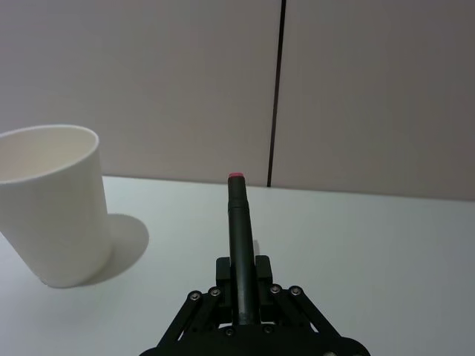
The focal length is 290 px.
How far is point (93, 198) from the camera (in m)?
0.231
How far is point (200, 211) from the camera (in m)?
0.334
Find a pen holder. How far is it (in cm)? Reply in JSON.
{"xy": [52, 215], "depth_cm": 21.2}
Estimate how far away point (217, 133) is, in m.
0.342
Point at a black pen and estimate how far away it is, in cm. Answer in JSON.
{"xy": [237, 223], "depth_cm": 17.5}
